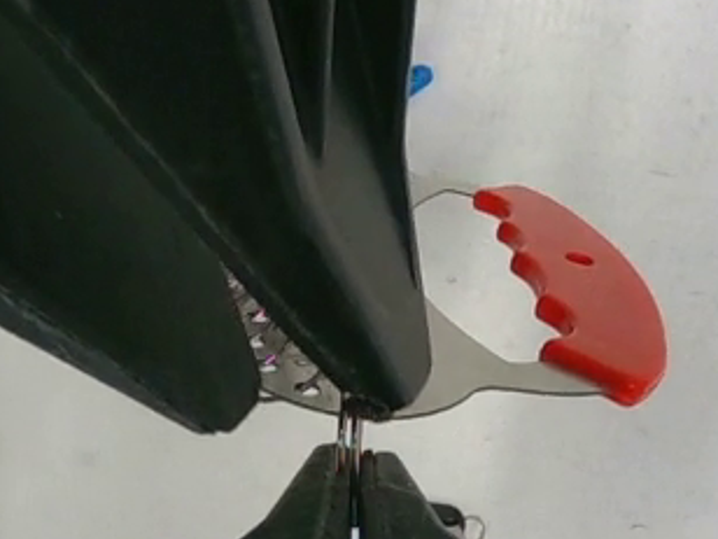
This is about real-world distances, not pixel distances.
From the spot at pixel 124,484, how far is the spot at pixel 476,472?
Approximately 161 millimetres
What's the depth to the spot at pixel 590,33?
Approximately 334 millimetres
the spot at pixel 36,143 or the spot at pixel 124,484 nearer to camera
The spot at pixel 36,143
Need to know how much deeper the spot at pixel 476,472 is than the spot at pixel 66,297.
Approximately 322 millimetres
